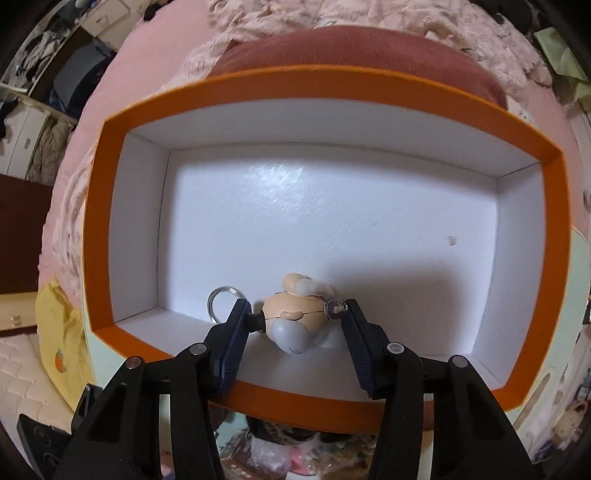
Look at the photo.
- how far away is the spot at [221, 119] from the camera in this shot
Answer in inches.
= 4.0
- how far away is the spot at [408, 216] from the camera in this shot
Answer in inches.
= 4.6
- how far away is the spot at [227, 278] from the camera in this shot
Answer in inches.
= 5.4
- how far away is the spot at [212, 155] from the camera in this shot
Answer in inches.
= 5.4
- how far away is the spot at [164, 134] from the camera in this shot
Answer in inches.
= 4.5
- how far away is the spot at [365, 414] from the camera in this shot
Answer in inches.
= 2.7
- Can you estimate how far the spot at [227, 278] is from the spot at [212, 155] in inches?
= 3.2
